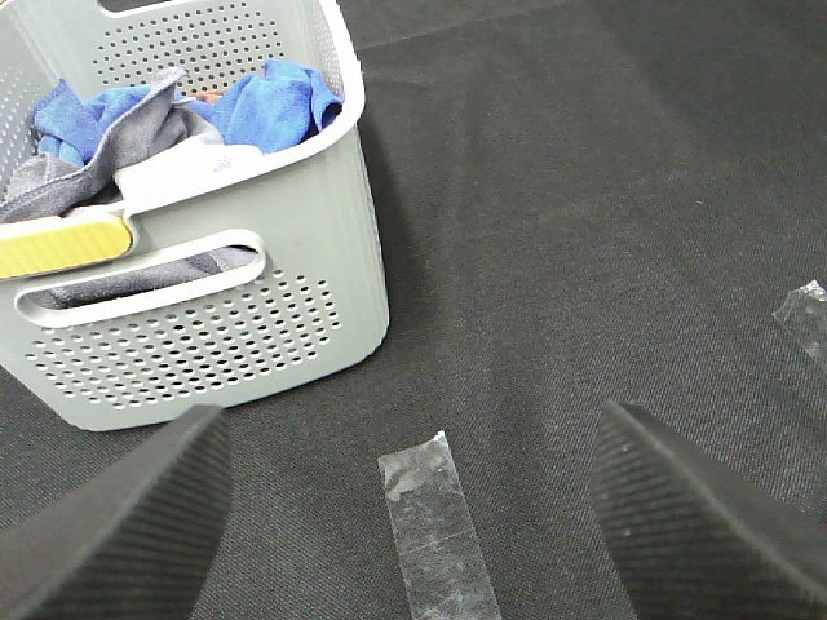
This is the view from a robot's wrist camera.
The grey-lavender towel seen at (123, 136): how far in front of the fingers, along the direction the hand points (millimeters)? A rough figure will do. Just the number.
338
For a straight-on approach to the grey-lavender towel seen at (123, 136), what lateral and vertical repositioning does the gripper need first (millimeters)? A rough figure will do. Just the number. Use signs: + is right and up.
-188, 11
What forward distance along the approach axis separates the fingertips from the grey perforated basket seen at (221, 336) (millimeters)? A rough figure will do. Just the number.
231
need to line the fingers up with the grey perforated basket seen at (221, 336), which way, left or right?
left
